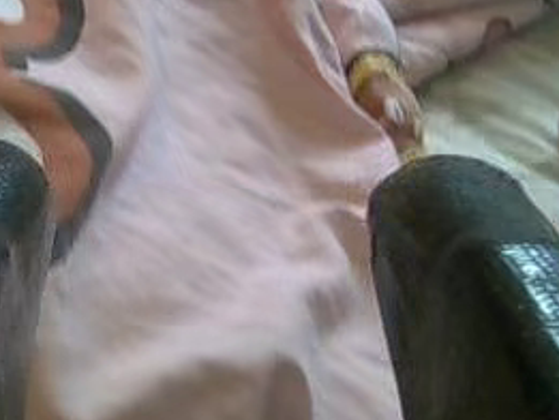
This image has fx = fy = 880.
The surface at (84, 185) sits 26.2 cm from the camera.
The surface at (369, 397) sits 28.9 cm from the camera.
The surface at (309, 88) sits 37.7 cm from the camera.
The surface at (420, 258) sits 9.1 cm from the camera.
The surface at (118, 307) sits 25.2 cm from the camera.
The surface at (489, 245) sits 8.0 cm from the camera.
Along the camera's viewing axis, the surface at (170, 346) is 25.2 cm out.
